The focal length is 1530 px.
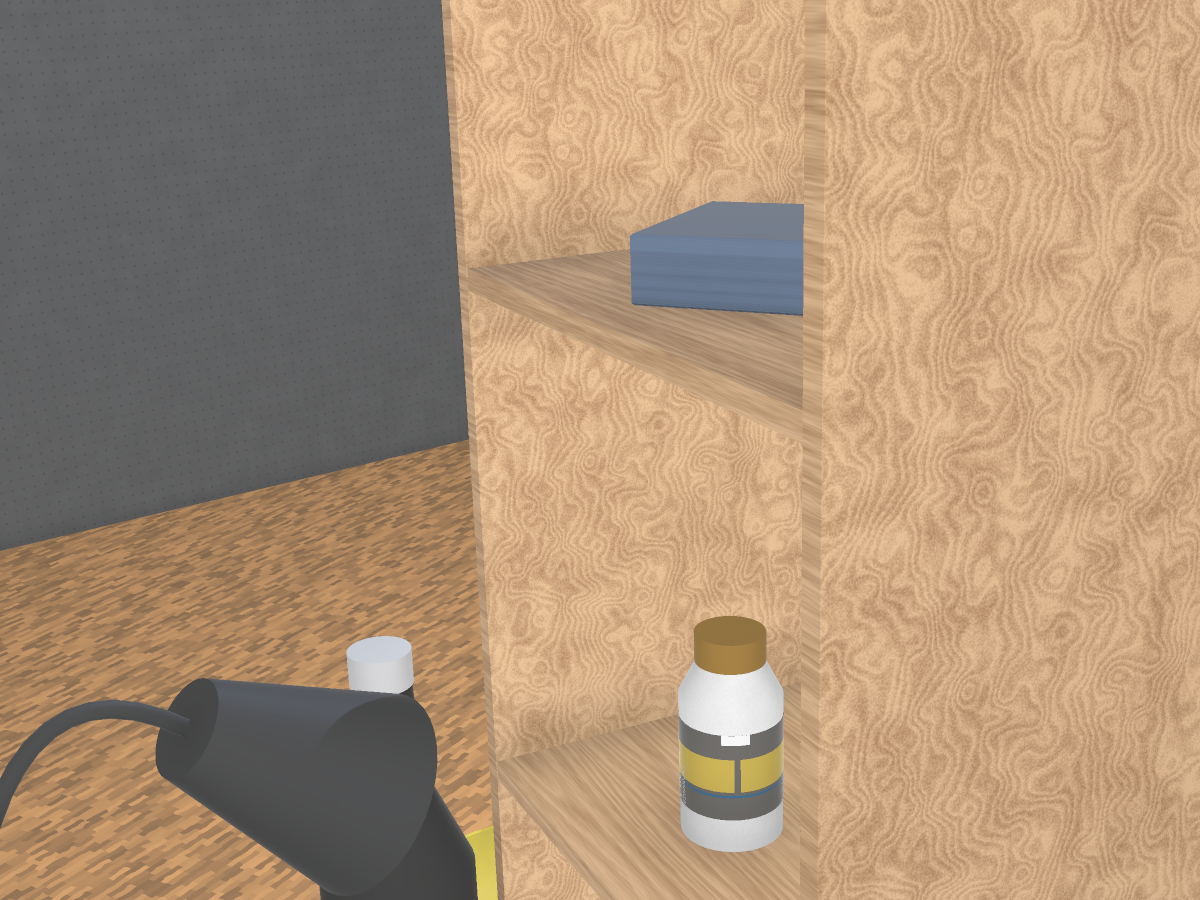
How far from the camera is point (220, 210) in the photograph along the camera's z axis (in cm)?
364.8

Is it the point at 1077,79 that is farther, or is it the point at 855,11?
the point at 1077,79

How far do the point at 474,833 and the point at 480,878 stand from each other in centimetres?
3.0

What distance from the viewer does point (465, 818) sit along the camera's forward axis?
233.3cm

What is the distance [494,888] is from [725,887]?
447 millimetres

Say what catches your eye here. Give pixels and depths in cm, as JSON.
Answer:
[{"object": "bottle", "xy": [731, 739], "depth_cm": 62.5}]

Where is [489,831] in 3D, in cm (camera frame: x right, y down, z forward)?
(-7.5, 26.0, 104.3)

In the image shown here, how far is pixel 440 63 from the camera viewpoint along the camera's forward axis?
12.838ft

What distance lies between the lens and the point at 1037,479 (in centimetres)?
46.0

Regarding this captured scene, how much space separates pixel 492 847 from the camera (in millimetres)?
1043

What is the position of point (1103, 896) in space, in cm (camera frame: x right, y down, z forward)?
(17.2, 15.2, 52.3)

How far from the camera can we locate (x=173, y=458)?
12.192ft

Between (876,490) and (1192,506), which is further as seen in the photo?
(1192,506)

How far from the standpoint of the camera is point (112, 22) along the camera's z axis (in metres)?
3.40

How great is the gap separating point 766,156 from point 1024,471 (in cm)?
28.7

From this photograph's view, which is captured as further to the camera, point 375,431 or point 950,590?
point 375,431

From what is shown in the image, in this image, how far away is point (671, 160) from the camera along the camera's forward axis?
68.0 centimetres

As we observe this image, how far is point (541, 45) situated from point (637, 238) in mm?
128
